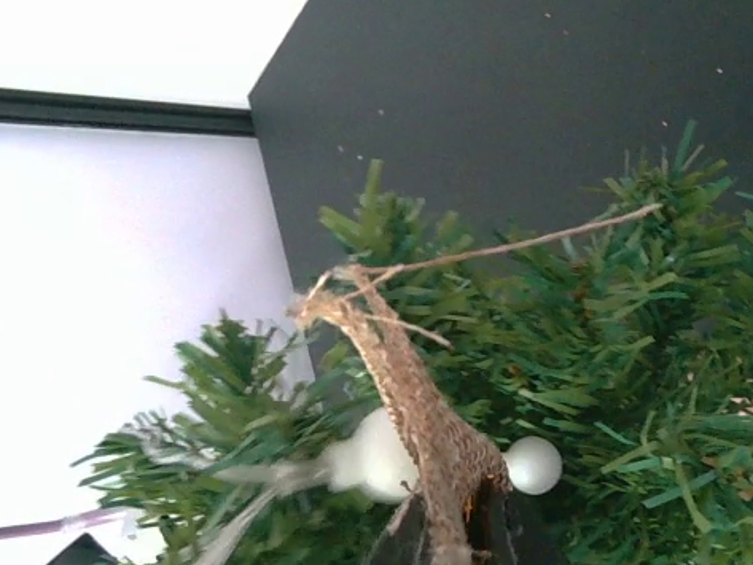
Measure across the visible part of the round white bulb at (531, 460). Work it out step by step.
Physical size ≈ 1.5 cm
Edge pixels: (521, 439), (546, 490)
Apparent size = sqrt((546 - 521)^2 + (490 - 439)^2) = 57 px
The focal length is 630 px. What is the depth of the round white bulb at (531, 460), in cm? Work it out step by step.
Depth = focal length * physical size / apparent size = 630 * 1.5 / 57 = 16.6 cm
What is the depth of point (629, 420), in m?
0.165
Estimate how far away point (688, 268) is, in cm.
17.1
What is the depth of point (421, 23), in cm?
55.0
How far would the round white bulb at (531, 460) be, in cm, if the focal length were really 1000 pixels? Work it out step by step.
Depth = focal length * physical size / apparent size = 1000 * 1.5 / 57 = 26.3 cm
